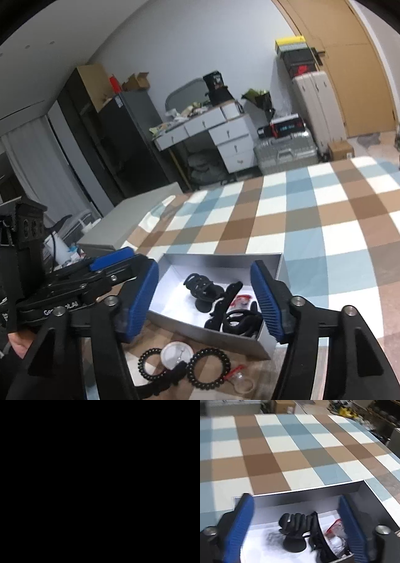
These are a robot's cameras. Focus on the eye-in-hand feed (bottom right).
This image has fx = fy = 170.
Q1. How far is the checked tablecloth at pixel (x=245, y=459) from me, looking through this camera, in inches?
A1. The depth is 13.1 inches.

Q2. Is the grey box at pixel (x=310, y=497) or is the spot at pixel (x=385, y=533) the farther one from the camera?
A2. The grey box at pixel (x=310, y=497), I'd say.

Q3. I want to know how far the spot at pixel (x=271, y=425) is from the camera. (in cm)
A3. Estimated at 45.4 centimeters.

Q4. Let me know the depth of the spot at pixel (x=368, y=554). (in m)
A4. Around 0.070 meters.

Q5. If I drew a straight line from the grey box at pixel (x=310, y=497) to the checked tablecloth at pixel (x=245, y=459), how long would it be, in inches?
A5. The distance is about 6.9 inches.

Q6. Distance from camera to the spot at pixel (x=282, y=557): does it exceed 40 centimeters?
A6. nope

